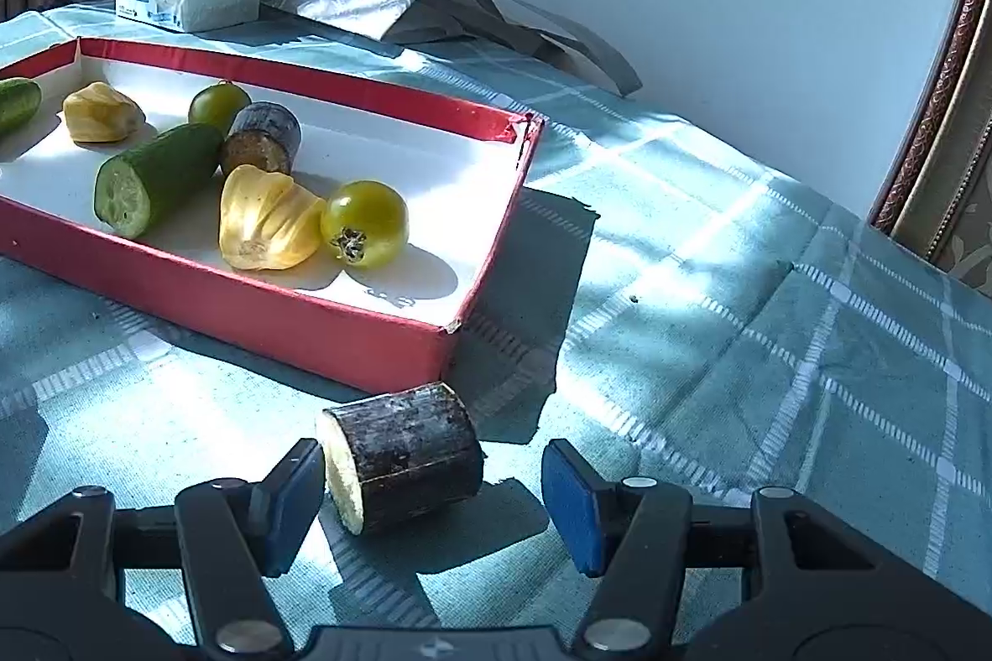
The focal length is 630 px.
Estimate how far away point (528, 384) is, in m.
0.218
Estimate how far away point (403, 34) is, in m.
0.509
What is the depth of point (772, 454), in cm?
20.8
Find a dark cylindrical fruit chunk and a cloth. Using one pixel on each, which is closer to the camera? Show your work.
Dark cylindrical fruit chunk: at (404, 456), depth ≈ 14.6 cm
Cloth: at (680, 313), depth ≈ 27.2 cm
Compare the depths: 14.6 < 27.2
Answer: dark cylindrical fruit chunk
